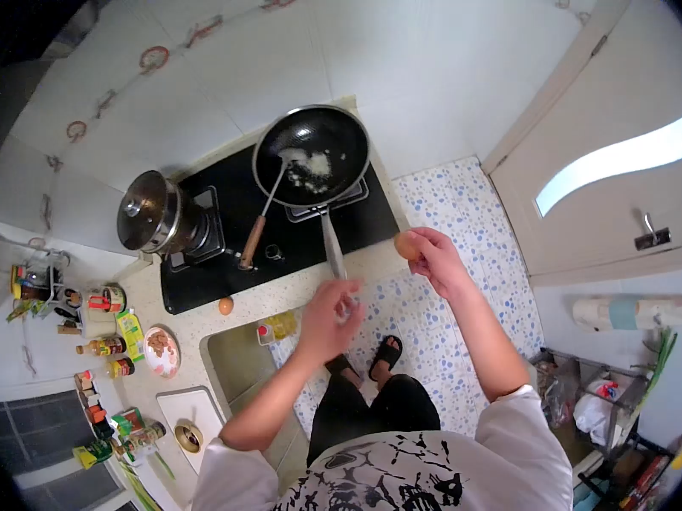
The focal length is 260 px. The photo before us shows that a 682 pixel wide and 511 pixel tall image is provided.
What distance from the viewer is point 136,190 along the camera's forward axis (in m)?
0.540

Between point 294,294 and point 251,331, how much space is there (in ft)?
2.064

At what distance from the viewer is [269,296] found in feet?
2.332

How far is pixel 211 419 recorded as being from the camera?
25.64 inches

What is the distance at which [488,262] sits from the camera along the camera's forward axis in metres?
1.414

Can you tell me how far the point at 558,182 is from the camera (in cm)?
87.4

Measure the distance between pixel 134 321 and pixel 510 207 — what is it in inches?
79.83

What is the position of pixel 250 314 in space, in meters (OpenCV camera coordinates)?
(-0.259, 0.170, 0.711)

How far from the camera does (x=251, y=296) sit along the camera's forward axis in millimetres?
716

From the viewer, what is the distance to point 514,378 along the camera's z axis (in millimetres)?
328

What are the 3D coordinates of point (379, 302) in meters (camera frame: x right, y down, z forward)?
(0.210, 0.263, 1.439)

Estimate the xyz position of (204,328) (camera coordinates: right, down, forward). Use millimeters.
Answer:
(-428, 232, 725)

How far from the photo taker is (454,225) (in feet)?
4.805

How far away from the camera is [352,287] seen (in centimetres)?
40.3

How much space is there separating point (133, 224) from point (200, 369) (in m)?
0.479

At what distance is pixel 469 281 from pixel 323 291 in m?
0.237
